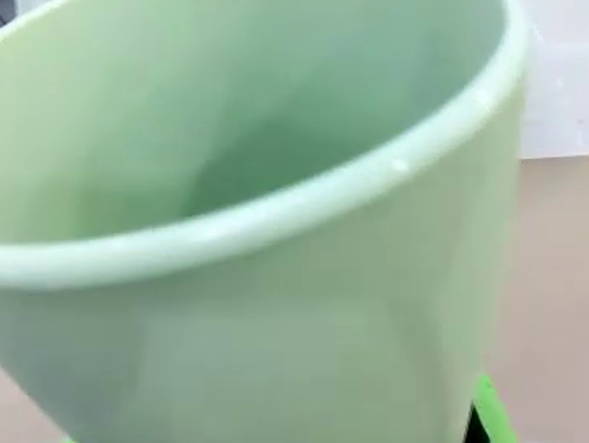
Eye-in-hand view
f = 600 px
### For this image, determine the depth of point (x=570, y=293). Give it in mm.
223

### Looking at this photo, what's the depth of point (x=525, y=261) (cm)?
24.1

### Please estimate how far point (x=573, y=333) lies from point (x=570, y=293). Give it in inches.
0.8

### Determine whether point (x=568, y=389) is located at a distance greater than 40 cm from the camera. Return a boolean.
False

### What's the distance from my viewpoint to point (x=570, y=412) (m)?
0.185

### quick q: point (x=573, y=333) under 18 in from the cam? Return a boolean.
True

